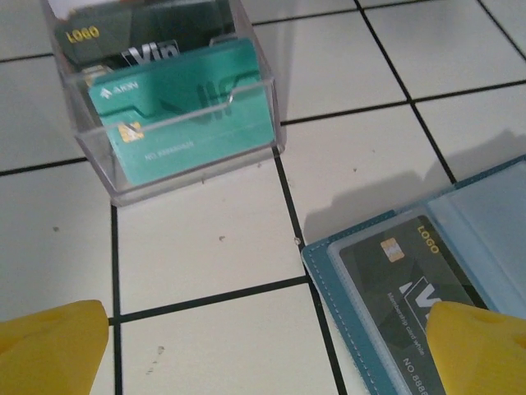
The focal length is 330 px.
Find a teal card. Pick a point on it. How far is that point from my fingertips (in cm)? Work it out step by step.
Where the fingertips would meet: pixel (266, 317), depth: about 9.4 cm
Teal card: pixel (136, 98), depth: about 16.5 cm
Ahead = object depth - fingertip depth = 16.5 - 9.4 = 7.1 cm
Right of the fingertips: about -6.5 cm
Down from the fingertips: about -8.6 cm
Straight-line distance = sqrt(ahead^2 + right^2 + down^2) = sqrt(7.1^2 + (-6.5)^2 + (-8.6)^2) = 12.9 cm
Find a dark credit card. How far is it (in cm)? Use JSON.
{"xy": [403, 269], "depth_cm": 16.1}
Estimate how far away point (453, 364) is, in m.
0.083
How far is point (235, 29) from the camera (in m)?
0.181
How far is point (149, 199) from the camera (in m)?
0.189
